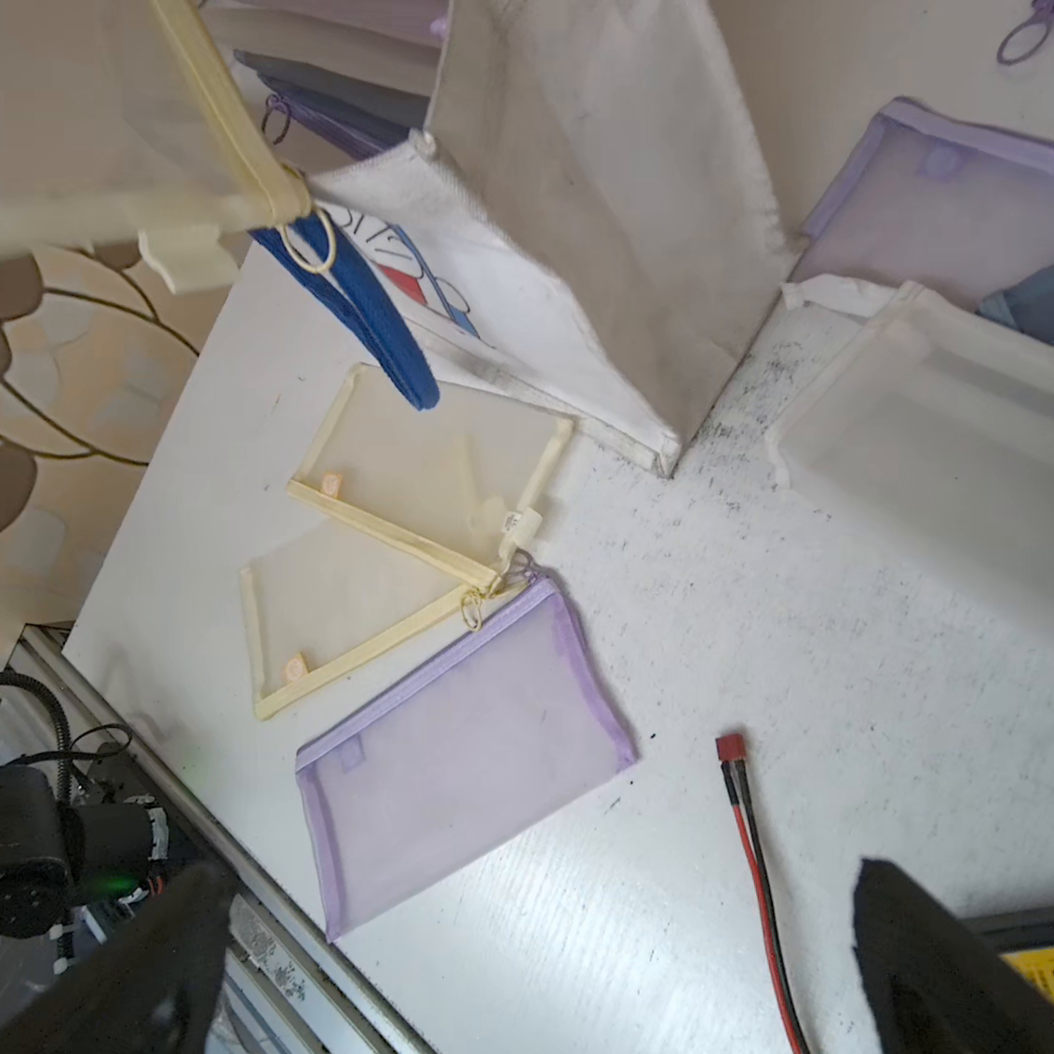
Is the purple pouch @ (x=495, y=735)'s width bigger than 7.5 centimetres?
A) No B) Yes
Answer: B
